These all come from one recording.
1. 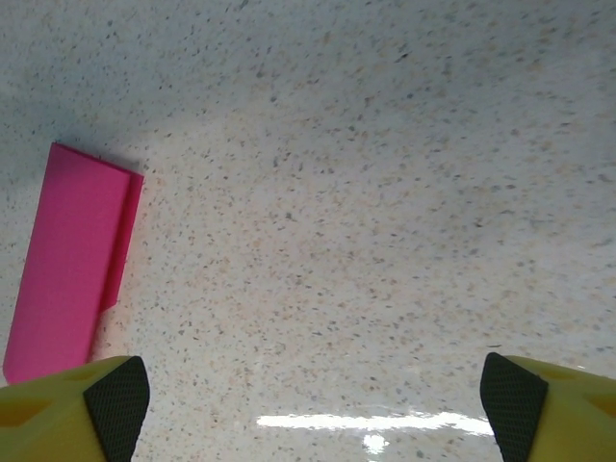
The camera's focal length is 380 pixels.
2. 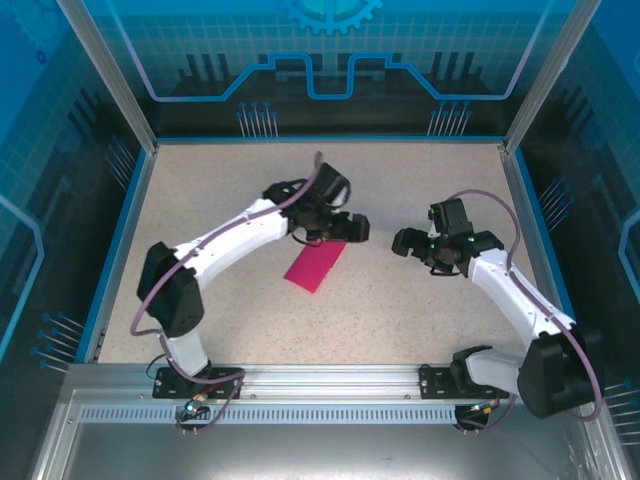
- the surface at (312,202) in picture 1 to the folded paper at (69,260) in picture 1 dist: 8 inches
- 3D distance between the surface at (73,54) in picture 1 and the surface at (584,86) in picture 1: 13 inches
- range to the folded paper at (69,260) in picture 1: 11 inches
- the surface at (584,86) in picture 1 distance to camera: 6 inches
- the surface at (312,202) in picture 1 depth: 8 inches
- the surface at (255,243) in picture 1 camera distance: 9 inches
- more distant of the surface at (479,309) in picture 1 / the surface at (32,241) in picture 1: the surface at (32,241) in picture 1
